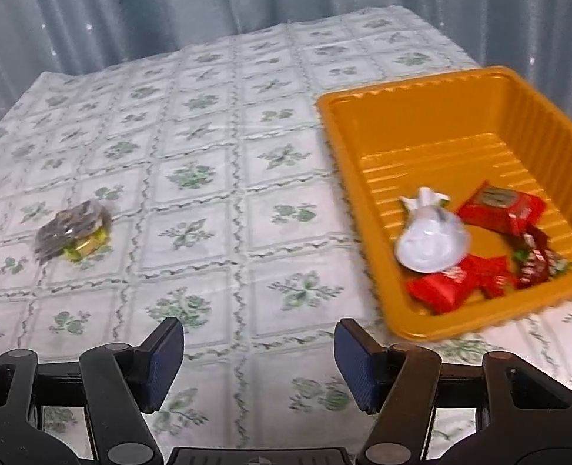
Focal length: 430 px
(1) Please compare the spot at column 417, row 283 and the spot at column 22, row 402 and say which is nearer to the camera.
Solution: the spot at column 22, row 402
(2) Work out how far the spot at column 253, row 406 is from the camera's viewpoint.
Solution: 26.7 cm
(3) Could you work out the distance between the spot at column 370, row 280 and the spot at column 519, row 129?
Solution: 22.3 cm
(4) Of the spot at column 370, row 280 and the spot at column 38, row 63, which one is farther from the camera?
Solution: the spot at column 38, row 63
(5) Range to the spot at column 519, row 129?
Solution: 38.1 cm
